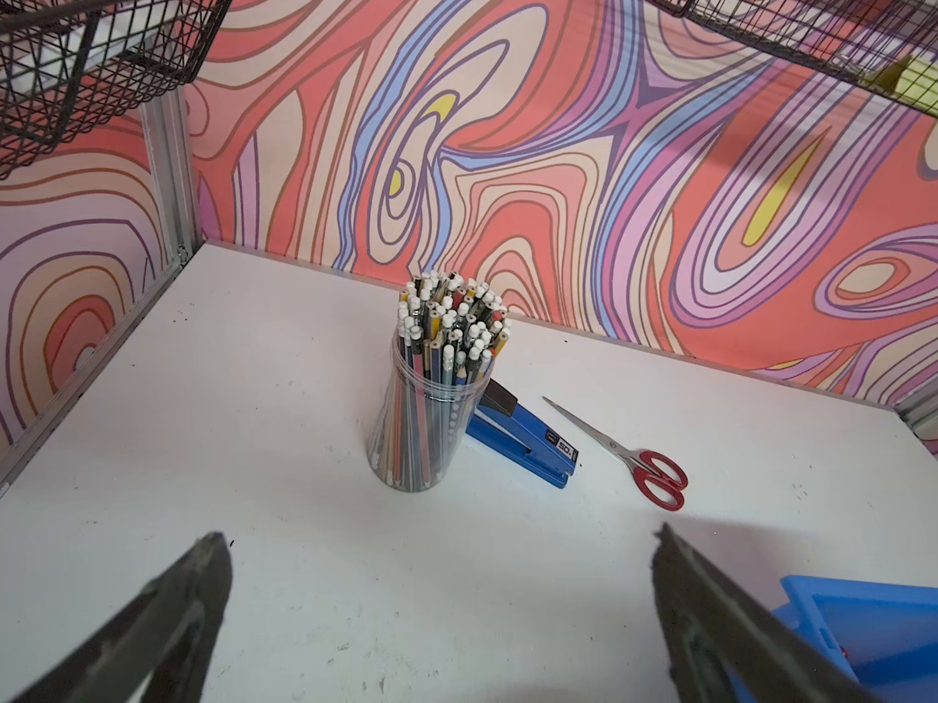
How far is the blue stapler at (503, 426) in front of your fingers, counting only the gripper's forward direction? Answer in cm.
Approx. 28 centimeters.
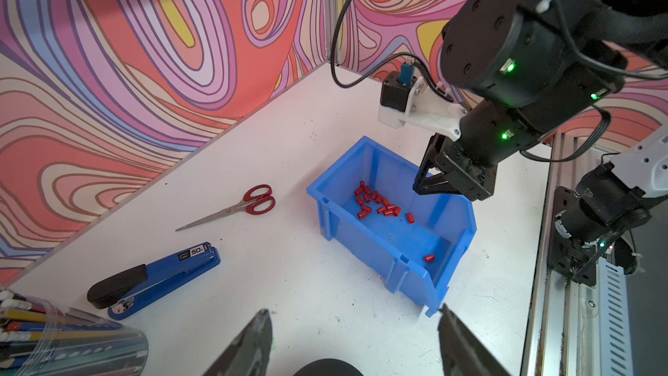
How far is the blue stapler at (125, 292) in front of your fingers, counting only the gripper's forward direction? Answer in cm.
Approx. 18 centimeters.
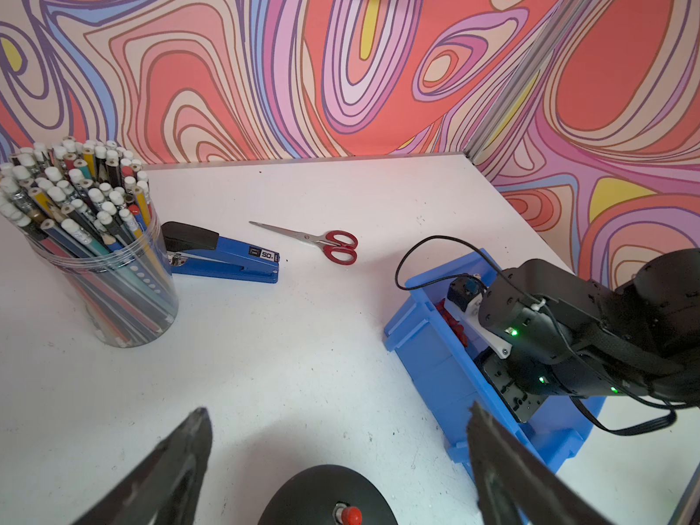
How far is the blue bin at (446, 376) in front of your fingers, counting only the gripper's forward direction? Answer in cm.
Approx. 18 centimeters.
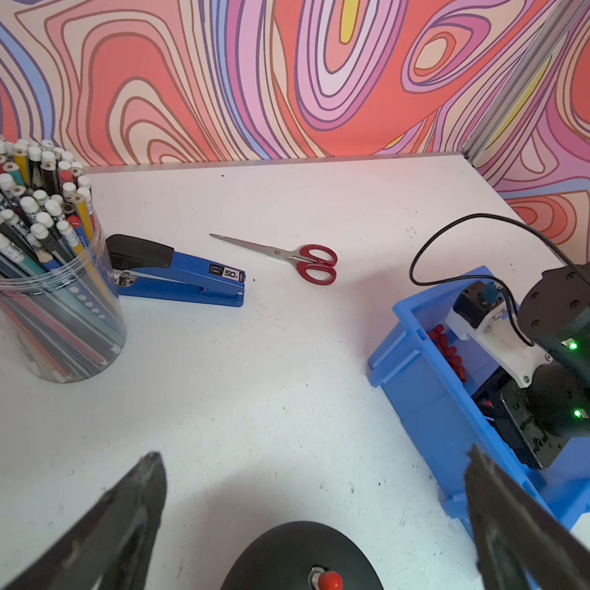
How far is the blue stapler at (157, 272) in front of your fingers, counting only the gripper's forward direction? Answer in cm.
Approx. 27 centimeters.
